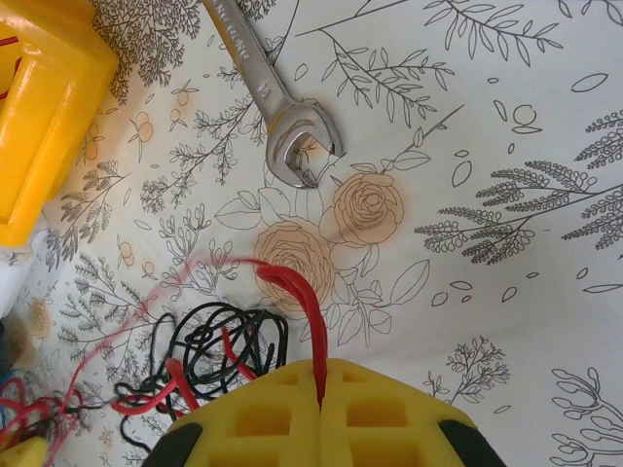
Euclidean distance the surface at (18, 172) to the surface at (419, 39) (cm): 18.2
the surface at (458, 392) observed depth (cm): 12.9
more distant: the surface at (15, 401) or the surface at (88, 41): surface at (15, 401)
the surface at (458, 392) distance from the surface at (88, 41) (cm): 21.7
